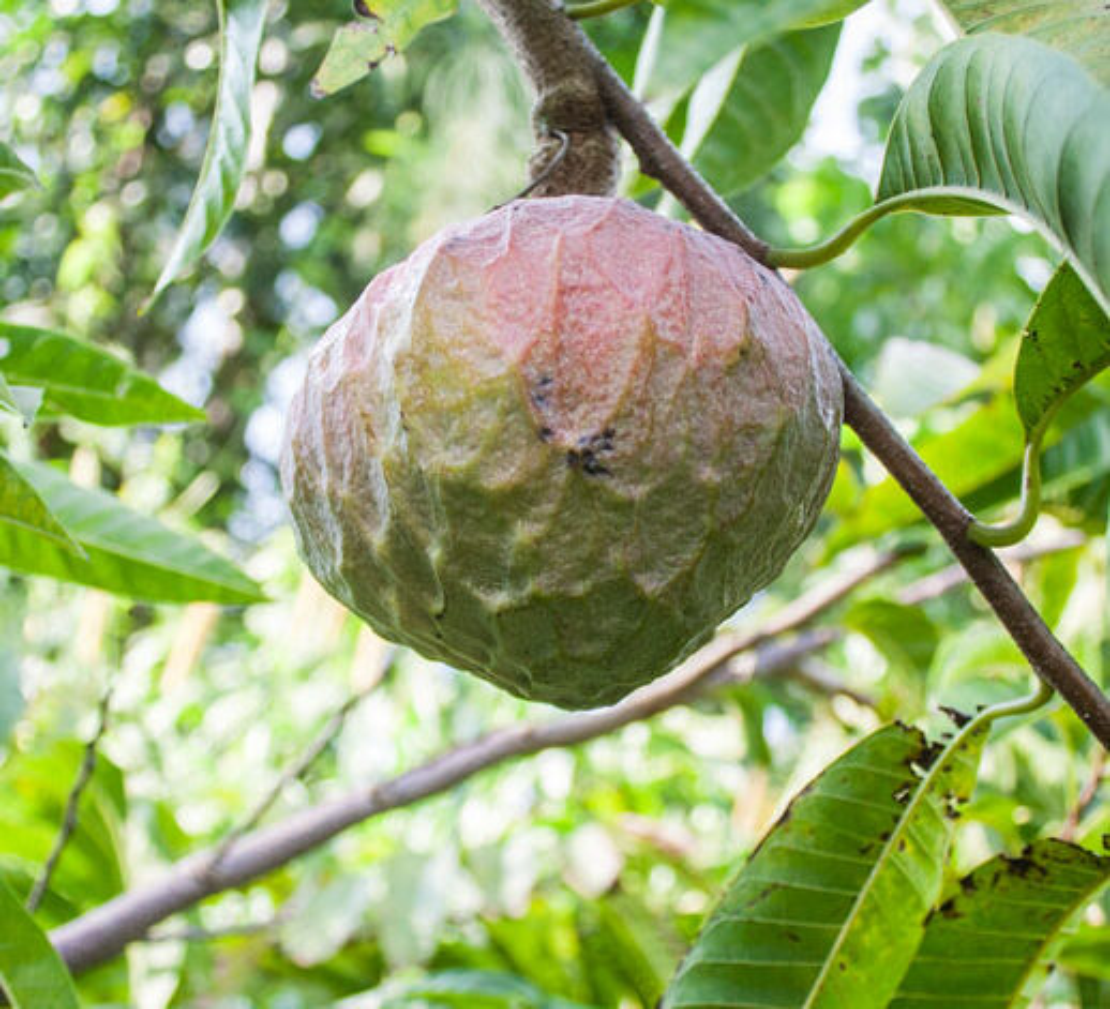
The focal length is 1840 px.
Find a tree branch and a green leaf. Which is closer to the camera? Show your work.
Tree branch: pixel (438, 778), depth: about 52.7 cm
Green leaf: pixel (755, 106), depth: about 41.0 cm
Depths: 41.0 < 52.7
Closer: green leaf
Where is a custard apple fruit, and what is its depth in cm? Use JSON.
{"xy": [560, 446], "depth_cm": 29.1}
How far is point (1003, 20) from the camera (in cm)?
28.9
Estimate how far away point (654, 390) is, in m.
0.293
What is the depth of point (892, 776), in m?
0.346
